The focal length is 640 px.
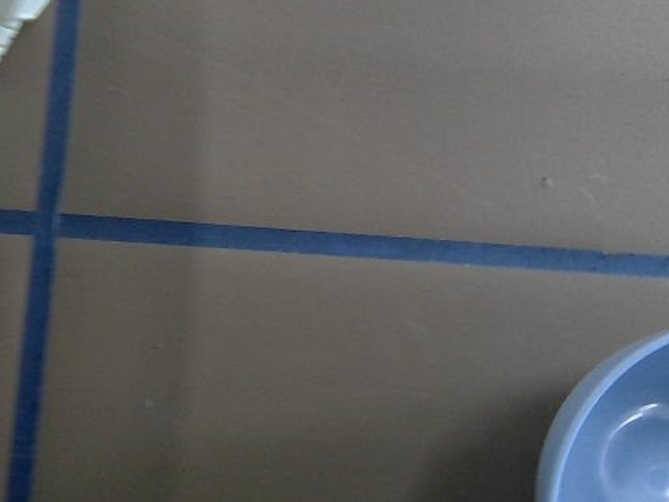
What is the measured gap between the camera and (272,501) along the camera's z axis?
26.0 cm

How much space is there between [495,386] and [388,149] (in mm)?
108

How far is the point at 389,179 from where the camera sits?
26.6cm

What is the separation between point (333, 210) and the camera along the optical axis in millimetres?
264

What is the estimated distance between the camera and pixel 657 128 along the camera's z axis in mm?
273

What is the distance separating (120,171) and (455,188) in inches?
5.40

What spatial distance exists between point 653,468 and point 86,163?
262mm

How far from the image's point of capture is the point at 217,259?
261 millimetres

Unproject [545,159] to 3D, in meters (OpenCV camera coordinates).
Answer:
(0.089, -0.039, 0.270)

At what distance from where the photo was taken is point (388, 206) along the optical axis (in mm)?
266

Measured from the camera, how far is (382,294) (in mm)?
265

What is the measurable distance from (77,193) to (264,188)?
74 mm

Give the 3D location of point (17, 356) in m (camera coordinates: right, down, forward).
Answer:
(-0.125, 0.042, 0.256)

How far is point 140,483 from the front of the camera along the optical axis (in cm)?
25.7

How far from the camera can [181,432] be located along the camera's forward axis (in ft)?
0.85

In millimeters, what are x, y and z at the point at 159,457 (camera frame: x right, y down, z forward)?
(-70, 82, 258)

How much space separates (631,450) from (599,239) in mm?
88

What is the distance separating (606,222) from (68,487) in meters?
0.24
